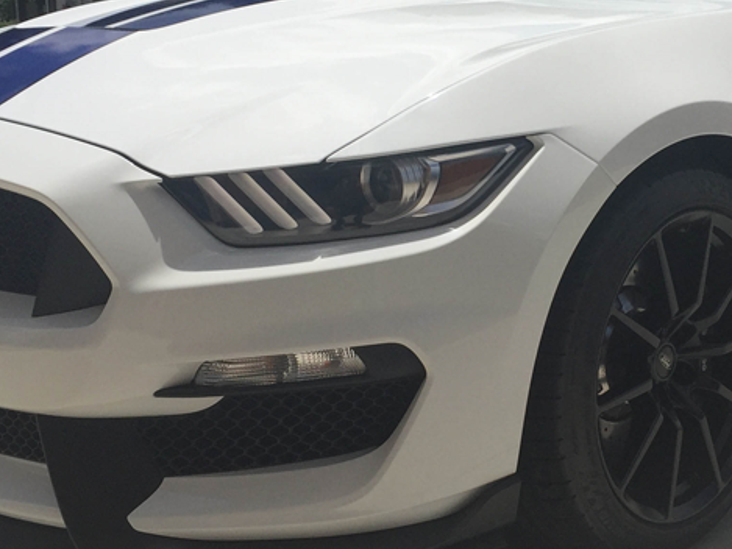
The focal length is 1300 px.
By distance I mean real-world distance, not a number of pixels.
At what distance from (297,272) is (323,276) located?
0.04 meters

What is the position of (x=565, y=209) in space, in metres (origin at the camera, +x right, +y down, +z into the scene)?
(0.34, -0.11, 2.17)

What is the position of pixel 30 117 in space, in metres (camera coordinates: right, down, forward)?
(-0.56, -0.27, 2.26)

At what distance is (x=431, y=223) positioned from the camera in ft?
6.80

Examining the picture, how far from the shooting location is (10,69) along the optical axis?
252cm

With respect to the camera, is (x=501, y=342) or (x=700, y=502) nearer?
(x=501, y=342)

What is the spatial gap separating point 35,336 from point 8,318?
81 mm

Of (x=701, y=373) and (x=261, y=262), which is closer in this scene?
(x=261, y=262)

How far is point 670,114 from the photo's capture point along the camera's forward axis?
7.67 feet

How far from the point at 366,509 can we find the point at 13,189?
29.9 inches

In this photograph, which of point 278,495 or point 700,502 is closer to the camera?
point 278,495

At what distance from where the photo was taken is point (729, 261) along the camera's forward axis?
2549 mm

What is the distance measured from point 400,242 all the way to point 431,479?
0.41 metres

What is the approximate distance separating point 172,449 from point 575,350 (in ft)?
2.28

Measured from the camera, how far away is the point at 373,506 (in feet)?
7.06

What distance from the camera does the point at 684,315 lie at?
247 centimetres

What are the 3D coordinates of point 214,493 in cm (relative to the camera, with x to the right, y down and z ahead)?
(-24, 35, 214)

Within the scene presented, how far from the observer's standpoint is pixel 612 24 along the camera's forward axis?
2467 mm

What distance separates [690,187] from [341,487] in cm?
87

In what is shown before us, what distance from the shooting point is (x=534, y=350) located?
7.19 ft

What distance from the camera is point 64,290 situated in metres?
2.10
